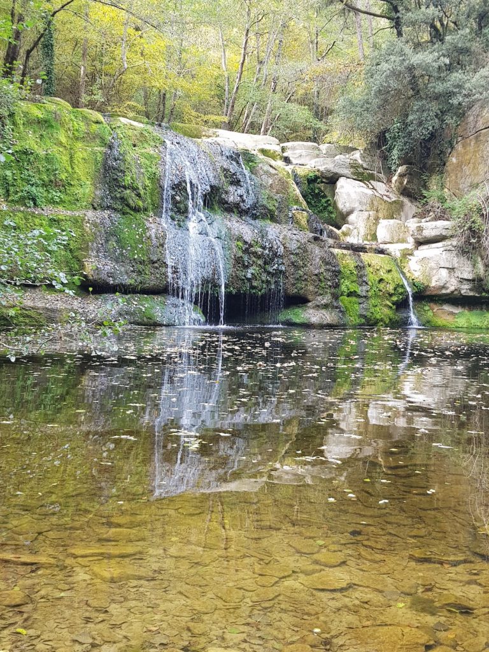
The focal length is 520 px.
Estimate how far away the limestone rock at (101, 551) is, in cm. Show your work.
Endpoints: (68, 551), (143, 551)
Physical span ≈ 34.1 cm
Span in the image = 143 - 68 = 75 px
Depth = focal length * physical span / span in the image = 520 * 34.1 / 75 = 236.4 cm
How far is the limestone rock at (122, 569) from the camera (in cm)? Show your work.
Endpoints: (90, 571), (151, 571)
Physical span ≈ 26.1 cm
Span in the image = 151 - 90 = 61 px
Depth = focal length * physical span / span in the image = 520 * 26.1 / 61 = 222.5 cm
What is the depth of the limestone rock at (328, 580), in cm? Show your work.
Endpoints: (300, 581), (350, 580)
Physical span ≈ 21.7 cm
Span in the image = sqrt((350 - 300)^2 + (581 - 580)^2) = 50 px
Depth = focal length * physical span / span in the image = 520 * 21.7 / 50 = 225.7 cm
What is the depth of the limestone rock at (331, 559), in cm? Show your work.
Endpoints: (312, 556), (346, 561)
Physical span ≈ 15.7 cm
Span in the image = sqrt((346 - 312)^2 + (561 - 556)^2) = 34 px
Depth = focal length * physical span / span in the image = 520 * 15.7 / 34 = 240.1 cm
